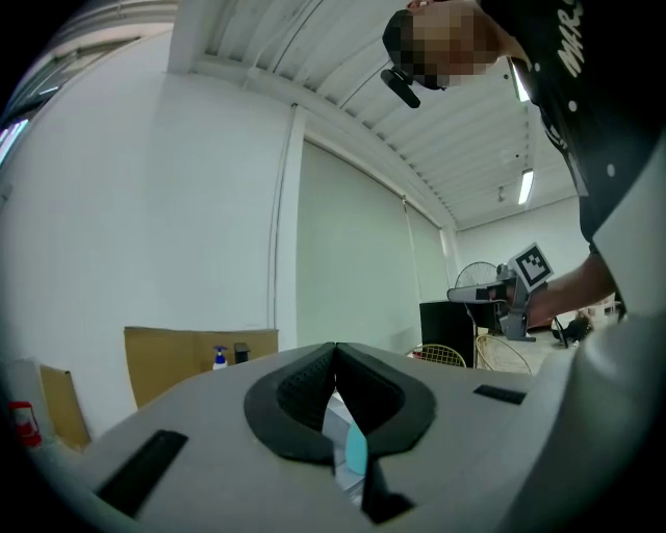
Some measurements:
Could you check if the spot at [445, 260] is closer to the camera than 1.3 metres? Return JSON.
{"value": false}
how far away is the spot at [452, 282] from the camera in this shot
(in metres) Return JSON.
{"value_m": 2.980}
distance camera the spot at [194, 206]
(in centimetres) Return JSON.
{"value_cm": 52.7}
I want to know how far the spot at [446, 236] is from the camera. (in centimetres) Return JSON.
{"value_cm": 318.3}
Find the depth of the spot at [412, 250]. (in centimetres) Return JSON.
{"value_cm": 204.4}
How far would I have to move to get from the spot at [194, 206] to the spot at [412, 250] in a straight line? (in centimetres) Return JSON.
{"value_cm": 229.3}
